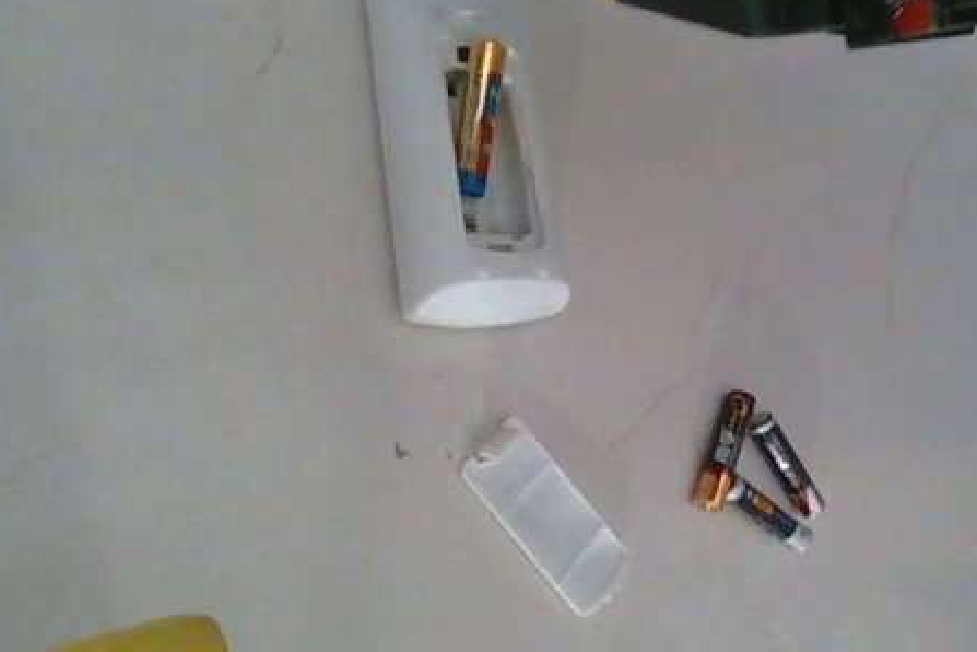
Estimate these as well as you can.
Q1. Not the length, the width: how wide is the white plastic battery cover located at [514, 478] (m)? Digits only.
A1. 0.024

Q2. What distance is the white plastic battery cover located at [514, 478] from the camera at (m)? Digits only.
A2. 0.247

